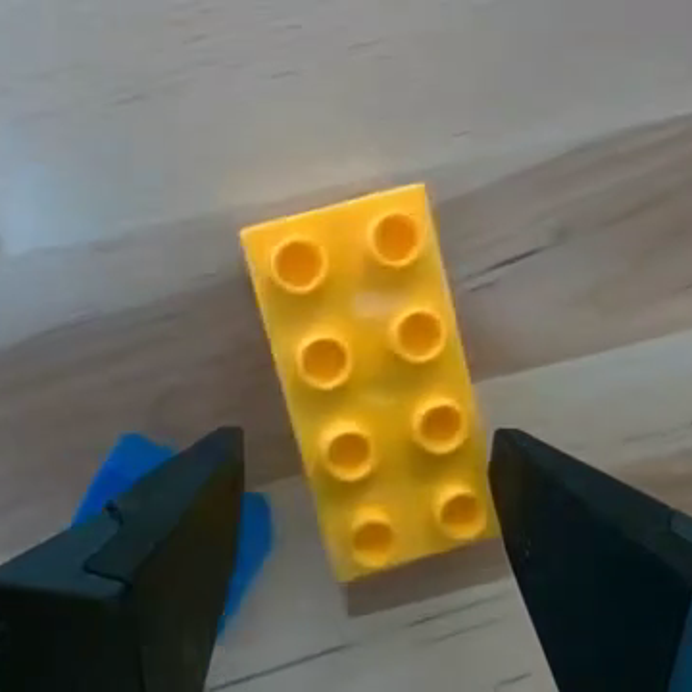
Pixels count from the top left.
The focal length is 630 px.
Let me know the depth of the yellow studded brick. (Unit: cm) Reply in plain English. The depth is 10.3 cm.
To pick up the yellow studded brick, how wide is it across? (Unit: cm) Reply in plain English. roughly 3.1 cm
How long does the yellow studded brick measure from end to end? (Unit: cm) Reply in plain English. 6.3 cm end to end.
